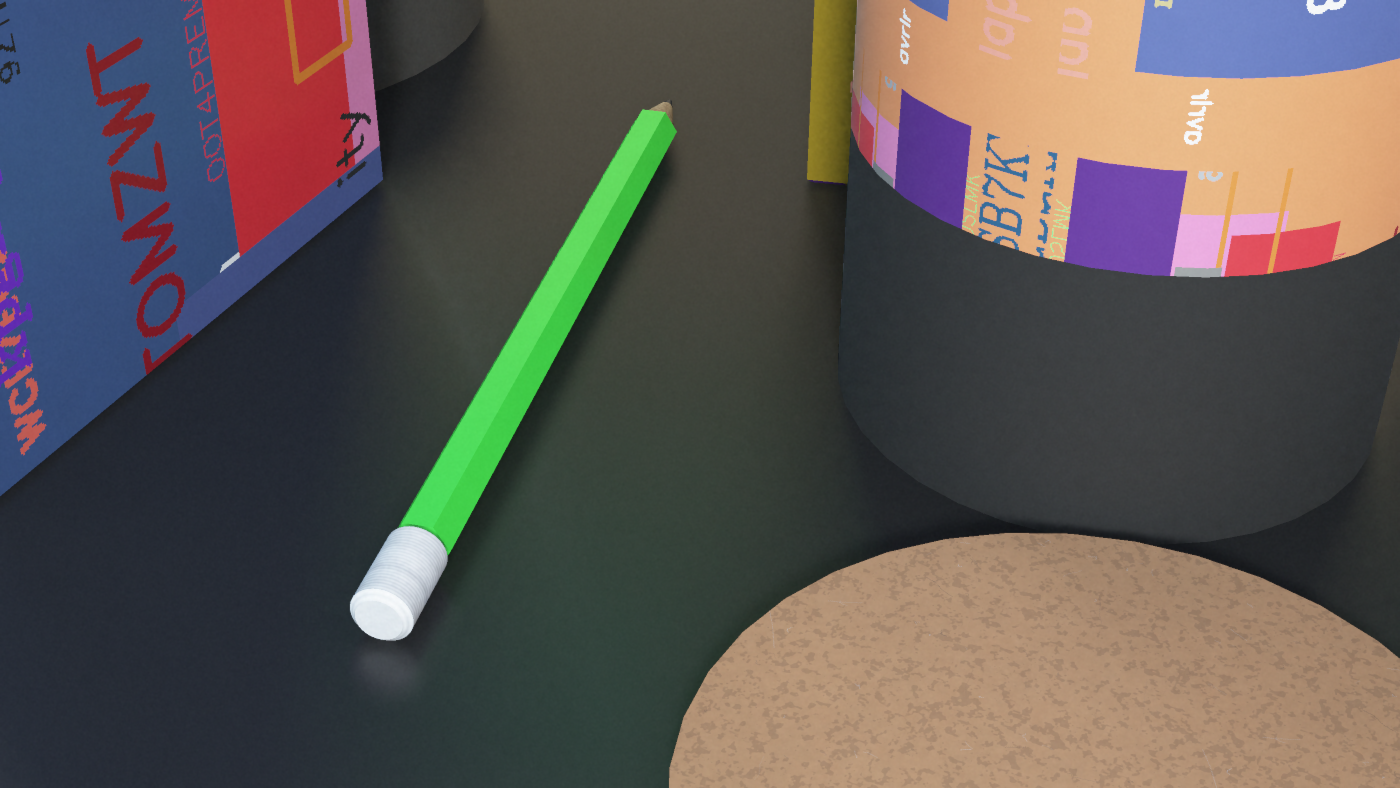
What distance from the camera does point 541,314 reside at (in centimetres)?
28.2

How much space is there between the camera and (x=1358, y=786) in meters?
0.21

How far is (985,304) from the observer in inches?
9.45

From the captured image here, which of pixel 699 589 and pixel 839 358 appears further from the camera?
pixel 839 358

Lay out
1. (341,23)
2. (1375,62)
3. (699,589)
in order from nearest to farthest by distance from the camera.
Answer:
(1375,62) < (699,589) < (341,23)

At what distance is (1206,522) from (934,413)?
37mm

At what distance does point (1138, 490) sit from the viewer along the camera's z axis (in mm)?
247

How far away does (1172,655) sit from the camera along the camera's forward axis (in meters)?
0.23

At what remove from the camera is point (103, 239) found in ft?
0.87

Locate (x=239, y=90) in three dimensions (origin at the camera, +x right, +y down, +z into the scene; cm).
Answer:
(-6.6, -4.4, 28.4)

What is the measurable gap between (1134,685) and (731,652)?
0.05 metres

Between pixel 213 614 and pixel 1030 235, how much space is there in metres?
0.11

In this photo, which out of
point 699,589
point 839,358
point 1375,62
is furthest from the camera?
point 839,358

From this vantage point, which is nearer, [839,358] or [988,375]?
[988,375]

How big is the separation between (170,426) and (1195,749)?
143 mm

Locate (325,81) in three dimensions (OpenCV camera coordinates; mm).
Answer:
(-58, -48, 304)

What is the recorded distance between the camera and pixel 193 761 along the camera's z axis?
21.9 cm

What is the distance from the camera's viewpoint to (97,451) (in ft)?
0.87

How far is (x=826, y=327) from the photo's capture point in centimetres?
29.3

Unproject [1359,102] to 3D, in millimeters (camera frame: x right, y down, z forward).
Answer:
(73, -32, 219)

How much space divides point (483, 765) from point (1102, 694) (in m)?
0.07

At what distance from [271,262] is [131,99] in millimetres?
46

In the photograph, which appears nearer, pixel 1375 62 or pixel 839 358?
pixel 1375 62
